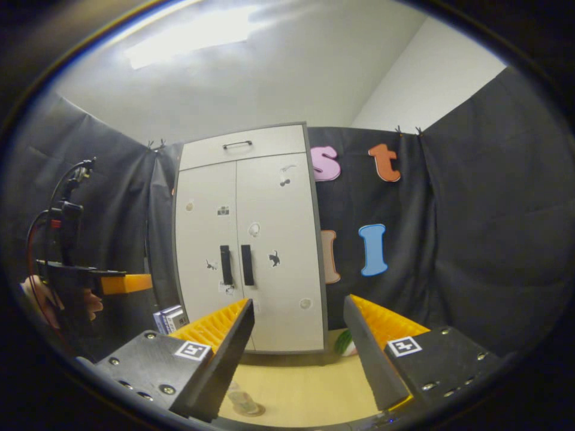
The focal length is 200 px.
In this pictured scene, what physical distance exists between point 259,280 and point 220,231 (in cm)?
22.6

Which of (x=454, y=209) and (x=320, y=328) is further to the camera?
(x=454, y=209)

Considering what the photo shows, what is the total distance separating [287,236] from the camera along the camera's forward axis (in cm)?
60.7

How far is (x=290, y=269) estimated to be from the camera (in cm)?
58.6

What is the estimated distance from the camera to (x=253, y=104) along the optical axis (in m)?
2.105

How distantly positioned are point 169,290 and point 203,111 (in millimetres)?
2412

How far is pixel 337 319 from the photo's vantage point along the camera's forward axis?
897mm

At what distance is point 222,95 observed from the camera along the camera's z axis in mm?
1829

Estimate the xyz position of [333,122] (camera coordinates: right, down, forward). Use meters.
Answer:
(0.720, -1.686, 2.653)

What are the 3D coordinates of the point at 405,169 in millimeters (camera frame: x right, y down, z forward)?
(752, -344, 1025)

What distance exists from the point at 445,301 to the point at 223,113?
3156 mm

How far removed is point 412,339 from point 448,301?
1172 mm

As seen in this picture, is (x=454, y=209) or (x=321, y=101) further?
(x=321, y=101)

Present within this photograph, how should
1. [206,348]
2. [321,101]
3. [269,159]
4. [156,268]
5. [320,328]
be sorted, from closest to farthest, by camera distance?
1. [206,348]
2. [320,328]
3. [269,159]
4. [156,268]
5. [321,101]

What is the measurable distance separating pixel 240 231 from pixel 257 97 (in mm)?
2243

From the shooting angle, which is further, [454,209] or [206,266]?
[454,209]

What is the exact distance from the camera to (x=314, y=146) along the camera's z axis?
42.39 inches

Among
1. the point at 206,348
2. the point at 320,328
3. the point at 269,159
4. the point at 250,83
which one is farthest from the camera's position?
the point at 250,83

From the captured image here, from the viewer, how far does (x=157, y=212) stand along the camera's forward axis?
934 millimetres

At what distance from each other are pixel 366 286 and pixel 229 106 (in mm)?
2648

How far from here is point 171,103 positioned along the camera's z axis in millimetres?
1698

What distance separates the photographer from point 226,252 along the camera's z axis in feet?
1.942

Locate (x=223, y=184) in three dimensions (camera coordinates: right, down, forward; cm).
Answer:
(-23.0, -12.7, 65.7)
